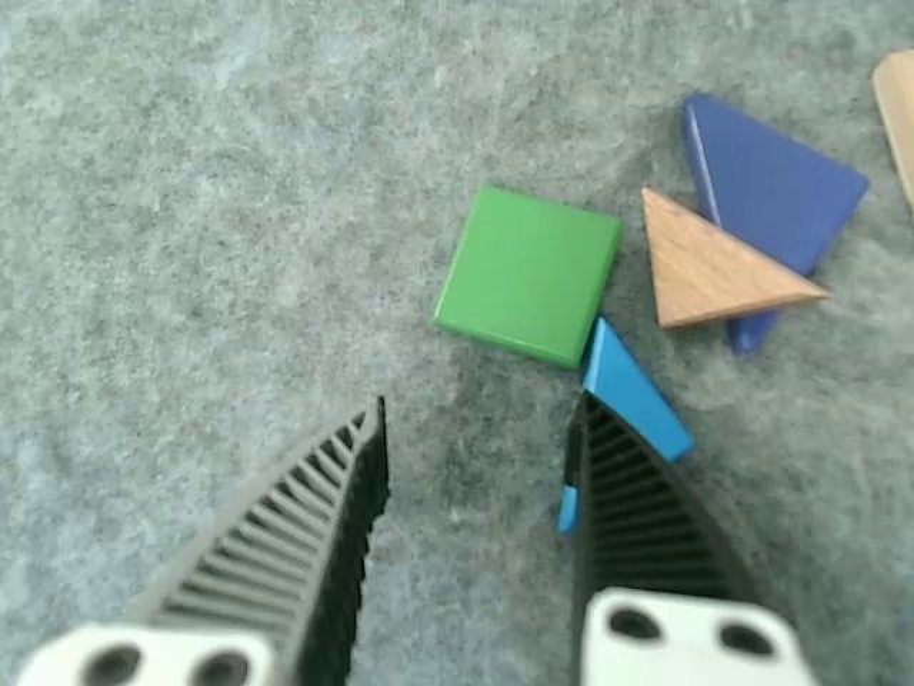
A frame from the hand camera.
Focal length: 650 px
<question>relative to the blue triangle at pixel (773,192), is the green square at pixel (534,257) left or right in the picture?
A. left
B. right</question>
<answer>A</answer>
<question>Which way, right or left, should the wood-coloured triangle at pixel (709,275) be shifted to be centred horizontally in the image?
A. right
B. left</question>
<answer>B</answer>
<question>Does the green square at pixel (534,257) have a width smaller than 1 cm?
A. No
B. Yes</question>
<answer>A</answer>
